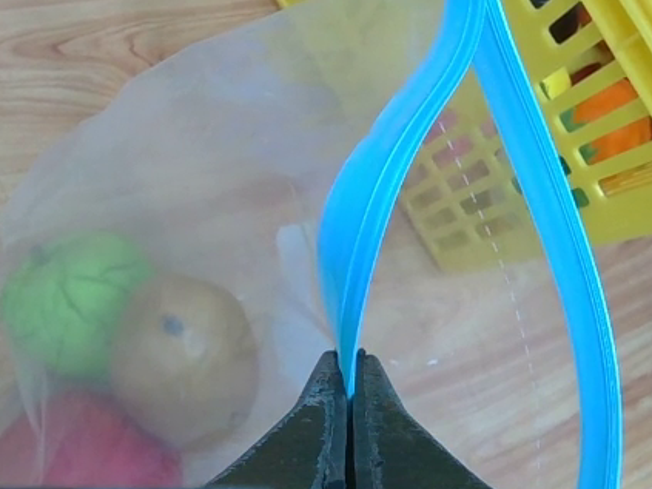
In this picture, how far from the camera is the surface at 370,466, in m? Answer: 0.085 m.
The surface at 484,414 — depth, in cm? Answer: 40.7 cm.
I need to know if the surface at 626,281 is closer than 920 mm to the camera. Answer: Yes.
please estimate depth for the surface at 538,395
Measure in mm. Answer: 424 mm.
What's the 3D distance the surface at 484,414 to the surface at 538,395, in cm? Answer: 4.4 cm.
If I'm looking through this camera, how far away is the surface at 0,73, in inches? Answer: 14.5 in.
